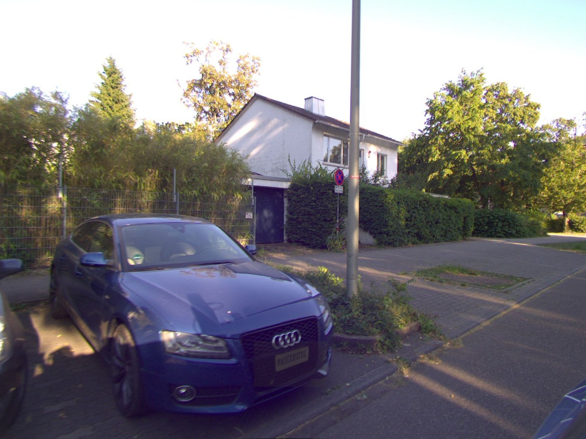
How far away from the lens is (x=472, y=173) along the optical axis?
31898 mm

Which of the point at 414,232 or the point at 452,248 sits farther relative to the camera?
the point at 414,232

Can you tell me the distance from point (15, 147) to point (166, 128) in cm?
313

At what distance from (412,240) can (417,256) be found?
4.61 m

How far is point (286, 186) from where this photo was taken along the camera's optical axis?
14.7 metres

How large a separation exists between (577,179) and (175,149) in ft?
121

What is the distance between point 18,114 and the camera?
257 inches

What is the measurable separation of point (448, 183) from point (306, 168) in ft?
62.3

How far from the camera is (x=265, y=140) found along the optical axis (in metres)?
21.2

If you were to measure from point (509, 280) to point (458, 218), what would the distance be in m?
12.6

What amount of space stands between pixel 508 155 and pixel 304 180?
2274cm

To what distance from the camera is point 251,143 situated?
72.6 ft

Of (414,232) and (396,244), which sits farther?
(414,232)

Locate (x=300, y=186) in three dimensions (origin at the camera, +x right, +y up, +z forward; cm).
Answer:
(28, 128, 1436)

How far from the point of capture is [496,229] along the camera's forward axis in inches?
1025

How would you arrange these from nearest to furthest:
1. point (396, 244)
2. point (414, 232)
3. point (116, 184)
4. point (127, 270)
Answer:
point (127, 270)
point (116, 184)
point (396, 244)
point (414, 232)

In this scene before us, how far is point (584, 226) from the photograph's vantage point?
115ft

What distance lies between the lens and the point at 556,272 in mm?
9729

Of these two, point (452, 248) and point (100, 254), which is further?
point (452, 248)

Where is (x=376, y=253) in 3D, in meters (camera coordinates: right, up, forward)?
(2.83, -1.11, 12.49)

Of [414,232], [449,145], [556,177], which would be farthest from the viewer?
[556,177]

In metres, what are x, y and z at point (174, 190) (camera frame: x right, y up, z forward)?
(-2.99, 0.71, 9.13)

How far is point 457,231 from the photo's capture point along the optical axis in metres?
19.8
